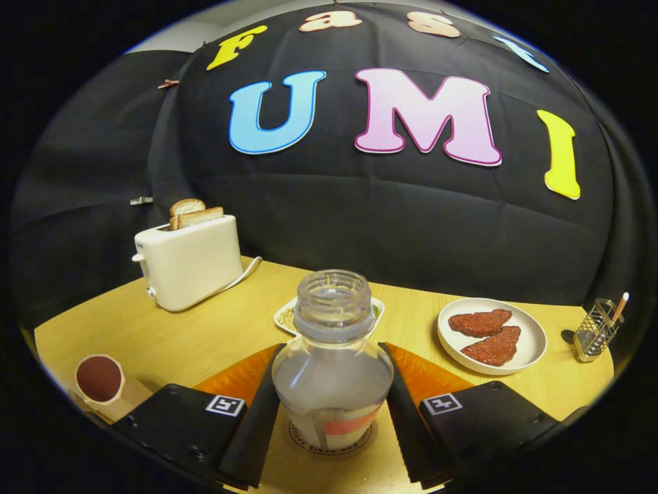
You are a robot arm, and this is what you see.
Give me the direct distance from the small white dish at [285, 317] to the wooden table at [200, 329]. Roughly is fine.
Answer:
I'd say 15 centimetres.
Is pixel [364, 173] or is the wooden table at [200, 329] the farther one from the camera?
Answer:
Pixel [364, 173] is further away.
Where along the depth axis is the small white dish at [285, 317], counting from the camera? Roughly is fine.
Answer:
34 centimetres.
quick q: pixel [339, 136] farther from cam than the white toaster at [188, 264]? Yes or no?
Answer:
yes
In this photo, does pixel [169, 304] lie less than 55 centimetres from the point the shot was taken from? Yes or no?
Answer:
yes
